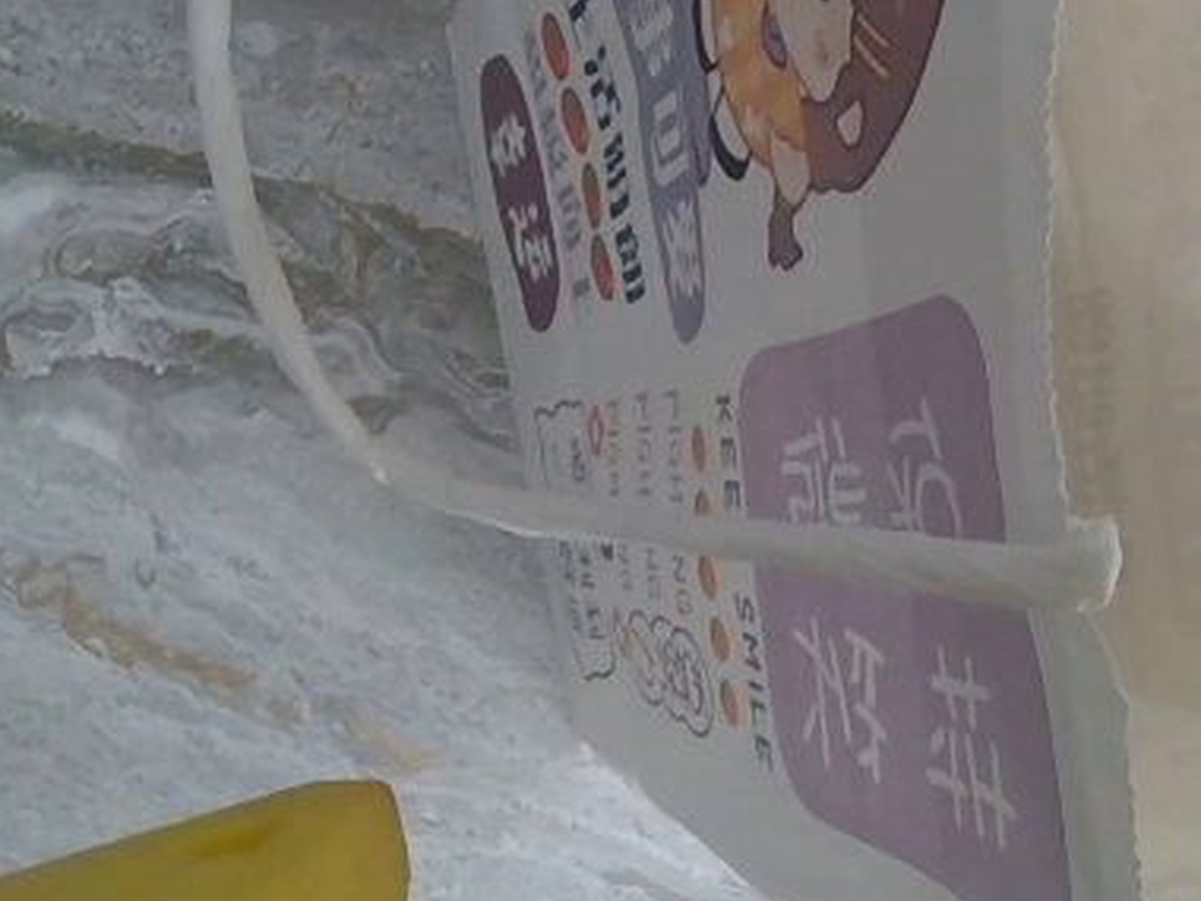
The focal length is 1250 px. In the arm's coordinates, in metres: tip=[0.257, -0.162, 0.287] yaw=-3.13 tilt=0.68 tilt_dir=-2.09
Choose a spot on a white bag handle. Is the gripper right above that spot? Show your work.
White bag handle: pixel (1038, 576)
Where the gripper would land: (431, 625)
Offset right in the image ≈ 0.018 m
Offset up in the image ≈ 0.020 m
Image right, in the arm's axes = (cos(yaw), sin(yaw)) = (cos(-3.13), sin(-3.13)) = (-1.000, -0.012)
Image up, in the arm's axes = (-sin(yaw), cos(yaw)) = (0.012, -1.000)
Move = offset right · image right + offset up · image up = 0.018 · (-1.000, -0.012) + 0.020 · (0.012, -1.000) = (-0.018, -0.020) m
Goal = tip + move = (0.257, -0.162) + (-0.018, -0.020) = (0.239, -0.182) m
Length of the move = √((-0.018)² + (-0.020)²) = 0.027 m
Lined up (within 0.02 m)? 0.027 ≥ 0.02, so no
